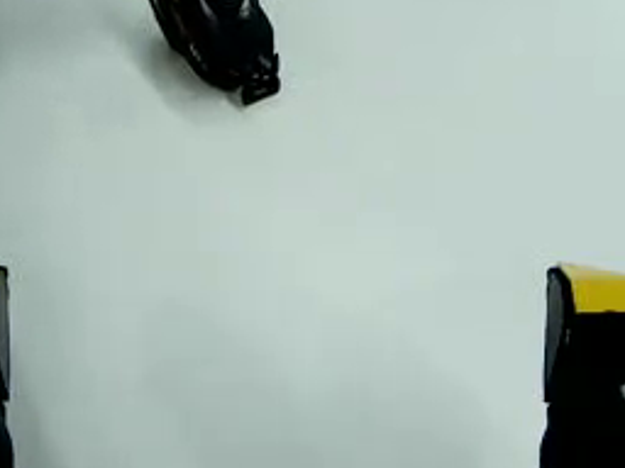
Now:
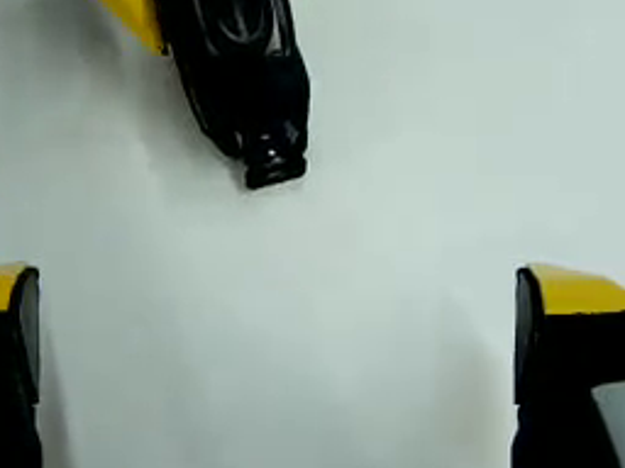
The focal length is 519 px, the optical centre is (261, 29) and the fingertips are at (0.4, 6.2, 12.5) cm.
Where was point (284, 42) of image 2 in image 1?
[251, 4]
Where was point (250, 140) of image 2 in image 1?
[240, 71]
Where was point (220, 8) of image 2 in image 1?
out of view
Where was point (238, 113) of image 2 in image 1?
[228, 56]
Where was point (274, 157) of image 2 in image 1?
[258, 78]
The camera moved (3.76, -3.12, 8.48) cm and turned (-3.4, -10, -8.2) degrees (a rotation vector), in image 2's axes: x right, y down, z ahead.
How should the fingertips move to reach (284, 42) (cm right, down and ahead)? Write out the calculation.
Match in image 1: (251, 4)
Lens distortion: small
Without the rotation = (251, 4) rotated by (3.4, 10, 8.2) degrees = (348, -22)
Disparity in x = 348 - 284 = 64 px
Pixels from centre = 348 - 261 = 87 px
Depth = (focal length * move right - pixels from centre * move ahead) / disparity = (519 * 3.76 - 87 * 8.48) / 64 = (1951.44 - 737.76) / 64 = 1213.68 / 64 = 19.0 cm
Right of the camera = (x - centre x) * depth / focal length = (284 - 261) * 19.0 / 519 = 0.8 cm
Down from the camera = (y - centre y) * depth / focal length = (42 - 29) * 19.0 / 519 = 0.5 cm
Offset = (right, down, depth) - fingertips = (0.8, 0.5, 19.0) - (0.4, 6.2, 12.5) = (0.4, -5.7, 6.5) cm
Between the fingers? no
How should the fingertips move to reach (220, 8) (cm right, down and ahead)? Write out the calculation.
Match in image 1: out of view, so can't triangulate
Estimated depth ~ 17.8 cm
Right of the camera = (x - centre x) * depth / focal length = (220 - 261) * 17.8 / 519 = -1.4 cm
Down from the camera = (y - centre y) * depth / focal length = (8 - 29) * 17.8 / 519 = -0.7 cm
Offset = (right, down, depth) - fingertips = (-1.4, -0.7, 17.8) - (0.4, 6.2, 12.5) = (-1.8, -6.9, 5.3) cm
Between the fingers? no
